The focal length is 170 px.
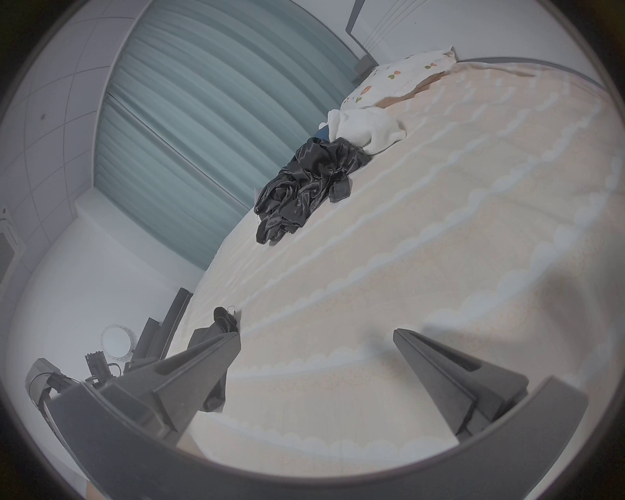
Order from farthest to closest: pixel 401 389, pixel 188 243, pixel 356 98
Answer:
pixel 188 243, pixel 356 98, pixel 401 389

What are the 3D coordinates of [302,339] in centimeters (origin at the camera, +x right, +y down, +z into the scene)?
(-1.0, 9.9, 17.4)

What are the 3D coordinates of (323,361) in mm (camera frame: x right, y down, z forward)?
(10, 104, 141)

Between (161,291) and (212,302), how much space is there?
237.1cm

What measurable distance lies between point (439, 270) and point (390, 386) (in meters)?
0.092

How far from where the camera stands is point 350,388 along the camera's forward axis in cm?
10.8

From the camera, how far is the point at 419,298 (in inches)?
4.47

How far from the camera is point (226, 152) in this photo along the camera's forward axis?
1.358m

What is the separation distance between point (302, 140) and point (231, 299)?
1.393 meters

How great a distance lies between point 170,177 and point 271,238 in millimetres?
2021

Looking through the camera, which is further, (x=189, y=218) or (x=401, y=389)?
(x=189, y=218)

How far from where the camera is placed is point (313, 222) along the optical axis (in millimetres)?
325

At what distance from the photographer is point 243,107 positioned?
43.00 inches

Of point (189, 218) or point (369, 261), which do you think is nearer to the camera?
point (369, 261)

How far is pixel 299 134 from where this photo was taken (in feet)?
4.179

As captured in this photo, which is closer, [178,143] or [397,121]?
[397,121]

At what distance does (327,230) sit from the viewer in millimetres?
268

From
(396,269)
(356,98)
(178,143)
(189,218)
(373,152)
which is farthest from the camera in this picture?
(189,218)

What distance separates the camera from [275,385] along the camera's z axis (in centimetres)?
15.8

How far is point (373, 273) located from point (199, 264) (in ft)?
9.863

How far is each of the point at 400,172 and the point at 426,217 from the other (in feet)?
0.344

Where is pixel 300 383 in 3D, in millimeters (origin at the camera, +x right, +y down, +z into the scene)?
(-12, 132, 140)

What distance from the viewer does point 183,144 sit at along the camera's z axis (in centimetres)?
125.2
